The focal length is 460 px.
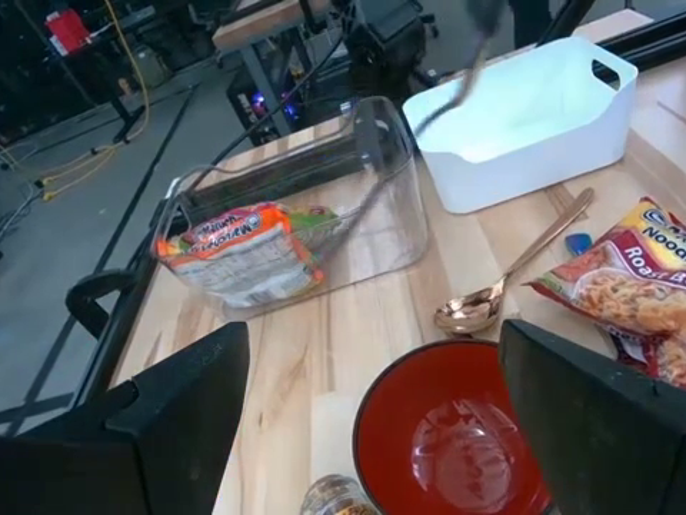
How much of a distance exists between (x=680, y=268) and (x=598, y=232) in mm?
110

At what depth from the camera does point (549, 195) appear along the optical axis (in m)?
0.447

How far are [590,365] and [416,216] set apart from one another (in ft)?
1.136

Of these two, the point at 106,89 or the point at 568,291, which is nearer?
the point at 568,291

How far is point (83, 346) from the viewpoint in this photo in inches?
82.62

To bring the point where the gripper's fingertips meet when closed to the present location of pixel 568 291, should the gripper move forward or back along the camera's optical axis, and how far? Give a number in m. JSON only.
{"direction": "forward", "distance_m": 0.202}

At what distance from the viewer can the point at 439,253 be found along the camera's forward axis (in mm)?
442

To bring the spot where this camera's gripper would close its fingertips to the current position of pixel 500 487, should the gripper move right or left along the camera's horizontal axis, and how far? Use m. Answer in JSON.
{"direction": "right", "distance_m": 0.074}

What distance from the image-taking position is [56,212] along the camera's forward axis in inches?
139.61

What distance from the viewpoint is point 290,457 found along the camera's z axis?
1.116ft

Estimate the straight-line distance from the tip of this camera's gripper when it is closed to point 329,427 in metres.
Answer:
0.262

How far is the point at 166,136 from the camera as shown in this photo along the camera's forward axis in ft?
12.759

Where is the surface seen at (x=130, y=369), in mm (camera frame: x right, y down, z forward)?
(-223, 118, 480)

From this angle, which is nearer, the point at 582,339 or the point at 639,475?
the point at 639,475

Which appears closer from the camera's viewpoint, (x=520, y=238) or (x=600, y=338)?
(x=600, y=338)

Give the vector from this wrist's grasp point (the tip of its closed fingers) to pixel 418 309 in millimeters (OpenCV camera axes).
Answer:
(55, 25, 292)

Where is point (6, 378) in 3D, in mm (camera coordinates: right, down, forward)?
(-1584, 568, 2136)

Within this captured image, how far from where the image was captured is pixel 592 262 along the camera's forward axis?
309 millimetres

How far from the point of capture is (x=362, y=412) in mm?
269

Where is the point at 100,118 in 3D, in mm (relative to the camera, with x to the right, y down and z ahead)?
(-2517, -1446, 4766)

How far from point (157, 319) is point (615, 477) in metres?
0.527

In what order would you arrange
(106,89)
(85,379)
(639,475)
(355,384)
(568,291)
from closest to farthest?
(639,475) < (568,291) < (355,384) < (85,379) < (106,89)

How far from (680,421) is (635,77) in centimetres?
42.6

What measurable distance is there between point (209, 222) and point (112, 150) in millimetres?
4253

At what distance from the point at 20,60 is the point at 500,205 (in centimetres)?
518.3

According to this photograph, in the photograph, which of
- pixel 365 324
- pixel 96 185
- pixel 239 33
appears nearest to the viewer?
pixel 365 324

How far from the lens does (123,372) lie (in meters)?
0.482
